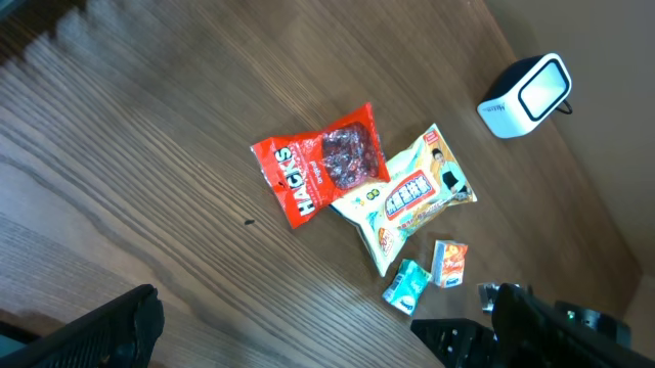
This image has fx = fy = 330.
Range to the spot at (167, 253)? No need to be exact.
0.37m.
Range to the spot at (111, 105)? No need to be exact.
0.34m.
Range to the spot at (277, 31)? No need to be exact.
0.41m.
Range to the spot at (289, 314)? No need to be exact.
0.45m.
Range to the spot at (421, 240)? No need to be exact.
0.54m.
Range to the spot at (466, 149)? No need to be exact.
0.57m.
